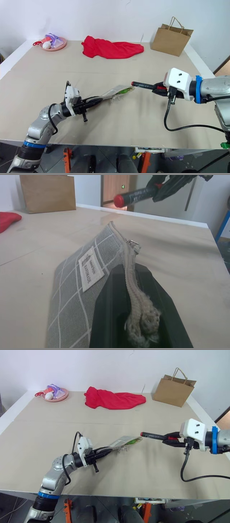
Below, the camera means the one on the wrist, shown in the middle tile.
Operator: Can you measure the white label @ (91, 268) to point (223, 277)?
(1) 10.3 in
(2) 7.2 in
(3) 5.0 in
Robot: (1)
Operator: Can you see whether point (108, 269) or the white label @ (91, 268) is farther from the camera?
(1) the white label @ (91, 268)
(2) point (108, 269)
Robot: (1)
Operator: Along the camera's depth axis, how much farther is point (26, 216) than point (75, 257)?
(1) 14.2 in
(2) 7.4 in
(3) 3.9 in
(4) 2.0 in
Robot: (1)
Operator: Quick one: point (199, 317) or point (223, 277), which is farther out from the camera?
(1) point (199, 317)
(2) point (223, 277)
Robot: (2)
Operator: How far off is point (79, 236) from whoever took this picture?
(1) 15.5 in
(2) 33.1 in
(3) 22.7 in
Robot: (1)
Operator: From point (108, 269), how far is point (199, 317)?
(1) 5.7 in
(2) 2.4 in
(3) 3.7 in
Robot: (1)
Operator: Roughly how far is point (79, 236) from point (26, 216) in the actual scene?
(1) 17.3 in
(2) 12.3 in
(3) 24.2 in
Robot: (2)
